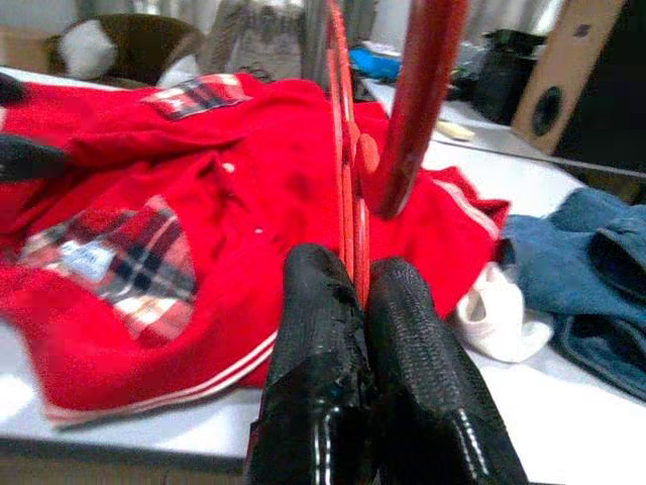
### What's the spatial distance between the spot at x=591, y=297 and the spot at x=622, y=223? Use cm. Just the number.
8.0

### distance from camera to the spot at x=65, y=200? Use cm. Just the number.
28.6

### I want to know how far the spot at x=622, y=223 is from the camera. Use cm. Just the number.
33.4

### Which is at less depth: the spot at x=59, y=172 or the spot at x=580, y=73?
spot at x=59, y=172

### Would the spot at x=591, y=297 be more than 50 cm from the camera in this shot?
No.

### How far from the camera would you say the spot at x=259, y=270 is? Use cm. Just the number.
23.4

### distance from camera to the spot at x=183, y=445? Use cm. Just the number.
19.7

